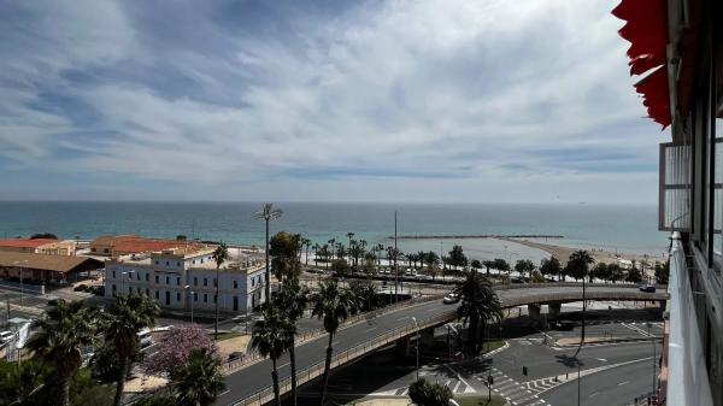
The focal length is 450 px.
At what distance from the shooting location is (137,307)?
3052 cm

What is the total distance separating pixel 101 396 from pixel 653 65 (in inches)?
1415

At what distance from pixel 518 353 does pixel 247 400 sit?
118 feet

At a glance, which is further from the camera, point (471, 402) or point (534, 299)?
point (534, 299)

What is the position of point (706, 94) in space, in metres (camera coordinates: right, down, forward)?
(3.20, -1.01, 4.20)

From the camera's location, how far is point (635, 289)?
78.4 m

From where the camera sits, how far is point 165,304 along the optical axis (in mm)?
72562

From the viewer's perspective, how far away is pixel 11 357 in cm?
4666

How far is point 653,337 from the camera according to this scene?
61.2 meters

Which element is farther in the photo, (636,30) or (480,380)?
(480,380)

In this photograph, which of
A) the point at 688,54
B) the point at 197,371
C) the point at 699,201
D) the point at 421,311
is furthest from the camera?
the point at 421,311

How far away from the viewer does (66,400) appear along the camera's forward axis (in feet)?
84.5

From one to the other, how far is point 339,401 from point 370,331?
10.0 m

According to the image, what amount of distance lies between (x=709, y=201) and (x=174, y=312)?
247 ft

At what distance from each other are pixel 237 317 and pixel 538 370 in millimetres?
41689

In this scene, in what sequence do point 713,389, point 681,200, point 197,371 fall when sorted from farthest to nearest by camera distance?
point 197,371 → point 681,200 → point 713,389

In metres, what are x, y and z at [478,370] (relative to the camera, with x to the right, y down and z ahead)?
(13.08, 18.65, 50.38)

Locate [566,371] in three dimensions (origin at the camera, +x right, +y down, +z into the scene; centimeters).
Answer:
(2239, 1839, 4931)

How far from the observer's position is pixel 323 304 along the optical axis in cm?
3709

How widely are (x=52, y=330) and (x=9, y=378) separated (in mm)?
6560

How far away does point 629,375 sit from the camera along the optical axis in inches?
1882

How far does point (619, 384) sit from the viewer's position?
1777 inches

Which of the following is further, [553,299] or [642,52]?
[553,299]
